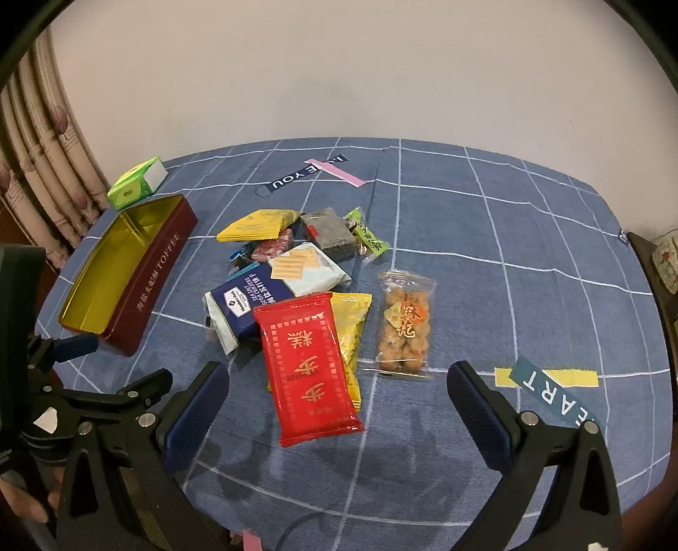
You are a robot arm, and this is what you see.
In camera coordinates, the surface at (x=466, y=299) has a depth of 23 cm.
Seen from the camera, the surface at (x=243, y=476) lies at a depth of 15 cm.
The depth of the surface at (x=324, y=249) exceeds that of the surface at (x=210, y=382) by 16 cm.
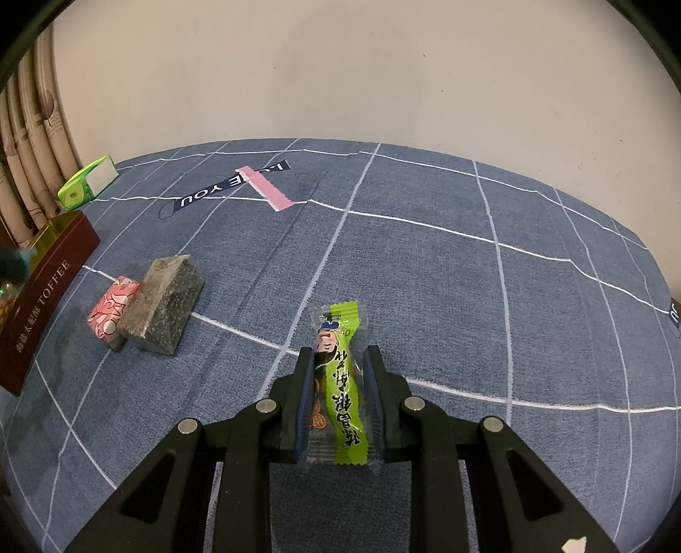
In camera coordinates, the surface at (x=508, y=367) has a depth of 12 cm.
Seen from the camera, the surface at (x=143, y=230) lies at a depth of 22 cm.
